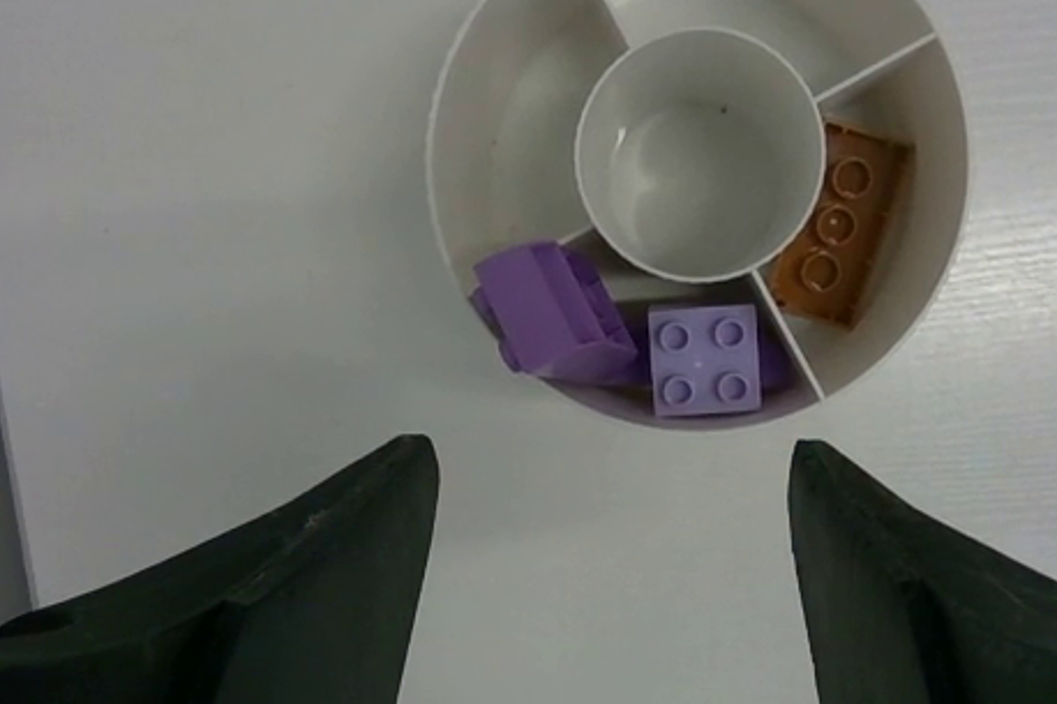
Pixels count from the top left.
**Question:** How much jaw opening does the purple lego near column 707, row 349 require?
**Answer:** It's about 0.030 m across.

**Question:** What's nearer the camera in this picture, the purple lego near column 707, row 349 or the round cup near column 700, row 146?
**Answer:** The purple lego.

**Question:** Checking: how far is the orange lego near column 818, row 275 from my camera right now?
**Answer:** The depth is 0.298 m.

